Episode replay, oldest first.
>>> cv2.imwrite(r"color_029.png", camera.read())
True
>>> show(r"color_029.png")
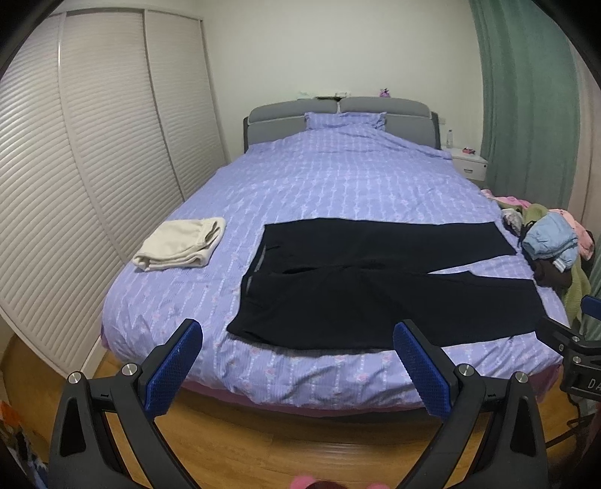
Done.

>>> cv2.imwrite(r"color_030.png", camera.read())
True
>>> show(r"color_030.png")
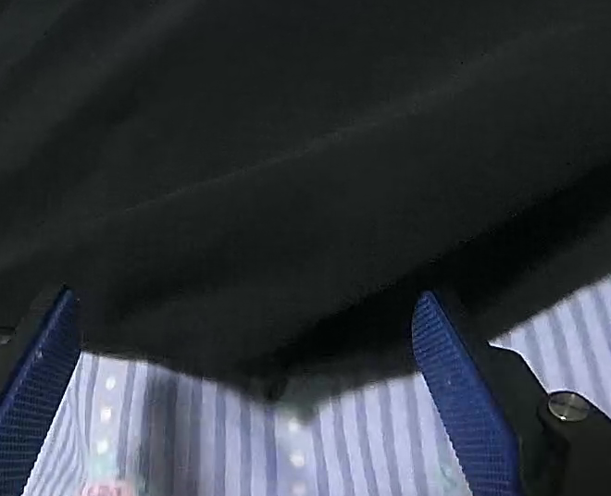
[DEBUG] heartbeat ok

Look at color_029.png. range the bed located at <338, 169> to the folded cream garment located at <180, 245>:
0.876 m
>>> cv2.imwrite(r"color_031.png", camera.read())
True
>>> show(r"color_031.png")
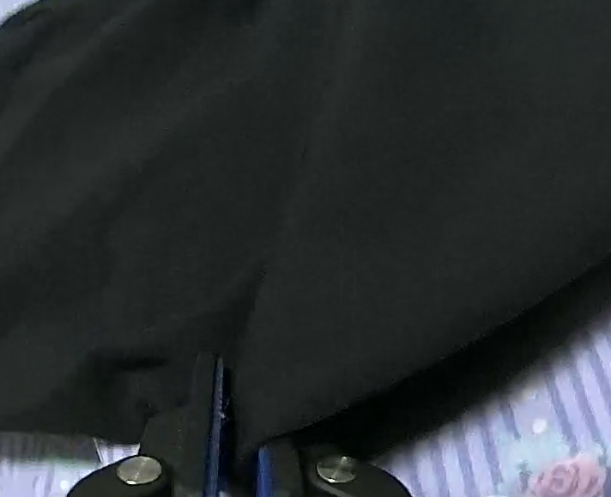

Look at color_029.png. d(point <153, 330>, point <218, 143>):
2.422 m
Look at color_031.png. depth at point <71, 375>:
0.142 m
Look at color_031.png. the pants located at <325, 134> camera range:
0.150 m
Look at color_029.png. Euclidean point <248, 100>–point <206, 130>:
0.571 m
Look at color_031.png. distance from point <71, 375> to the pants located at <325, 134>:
0.103 m
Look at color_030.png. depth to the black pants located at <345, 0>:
0.170 m
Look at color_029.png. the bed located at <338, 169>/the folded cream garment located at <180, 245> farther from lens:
the bed
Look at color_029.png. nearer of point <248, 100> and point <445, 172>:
point <445, 172>
